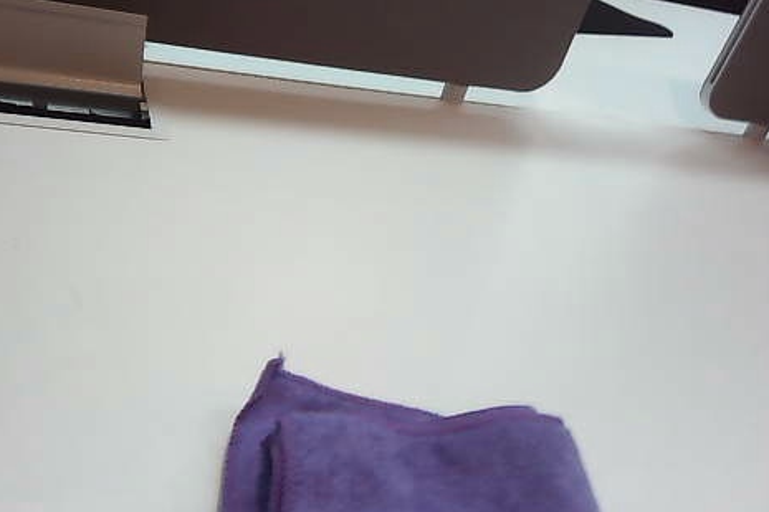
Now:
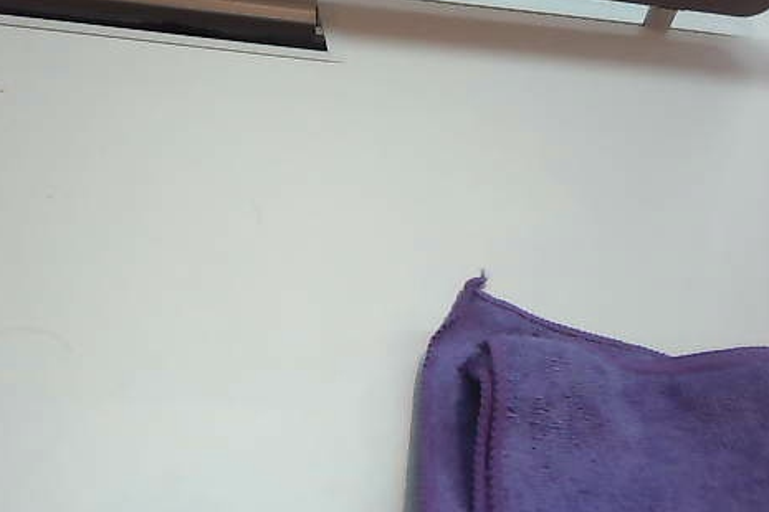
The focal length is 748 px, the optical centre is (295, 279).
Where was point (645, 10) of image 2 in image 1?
[442, 86]
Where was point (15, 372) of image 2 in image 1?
out of view
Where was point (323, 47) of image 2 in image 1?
[147, 123]
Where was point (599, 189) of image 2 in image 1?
[395, 259]
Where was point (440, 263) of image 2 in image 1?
[252, 340]
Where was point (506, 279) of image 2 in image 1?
[310, 352]
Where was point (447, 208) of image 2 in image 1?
[260, 285]
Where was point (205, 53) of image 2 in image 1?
[30, 132]
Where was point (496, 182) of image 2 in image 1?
[306, 257]
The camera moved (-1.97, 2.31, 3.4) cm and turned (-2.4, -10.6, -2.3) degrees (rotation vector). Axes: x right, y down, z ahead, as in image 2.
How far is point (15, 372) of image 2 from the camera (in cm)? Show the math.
Same point in image 1: out of view, so can't triangulate
Depth by eye ≈ 26.4 cm
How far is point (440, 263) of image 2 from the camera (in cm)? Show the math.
Same point in image 1: (252, 340)
Lens distortion: small
Without the rotation = (252, 340) rotated by (2.4, 10.6, 2.3) degrees = (389, 310)
Disparity in x = 389 - 440 = -51 px
Pixels from centre = 389 - 295 = 94 px
Depth = (focal length · move right - pixels from centre · move ahead) / disparity = (748 · (-1.97) - 94 · 3.4) / (-51) = (-1473.56 - 319.6) / (-51) = -1793.16 / (-51) = 35.2 cm
